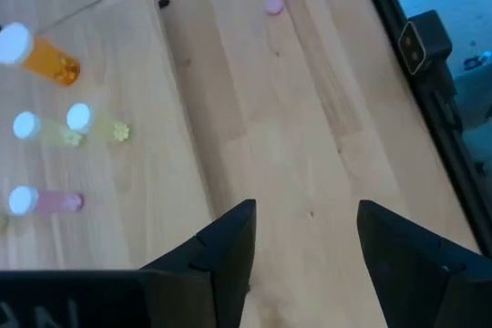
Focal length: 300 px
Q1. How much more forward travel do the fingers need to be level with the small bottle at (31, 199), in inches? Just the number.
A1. 6.2

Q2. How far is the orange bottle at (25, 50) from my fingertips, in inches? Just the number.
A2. 14.6

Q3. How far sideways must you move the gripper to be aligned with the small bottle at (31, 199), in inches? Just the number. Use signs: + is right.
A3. -9.9

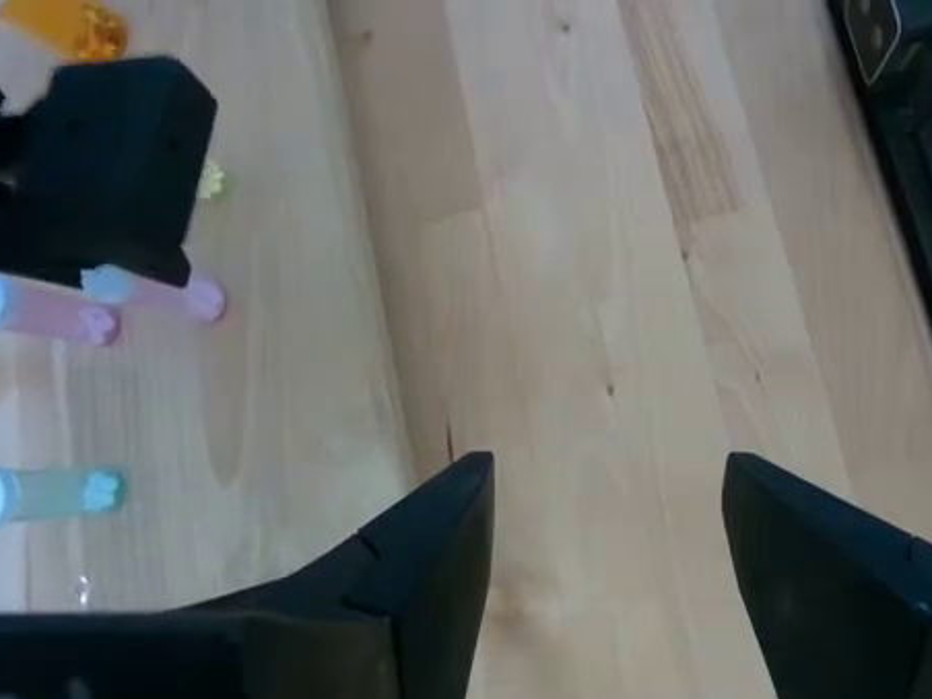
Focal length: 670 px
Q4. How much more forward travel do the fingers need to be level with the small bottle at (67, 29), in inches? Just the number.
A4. 11.9

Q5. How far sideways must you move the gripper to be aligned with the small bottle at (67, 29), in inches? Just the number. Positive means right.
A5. -10.6

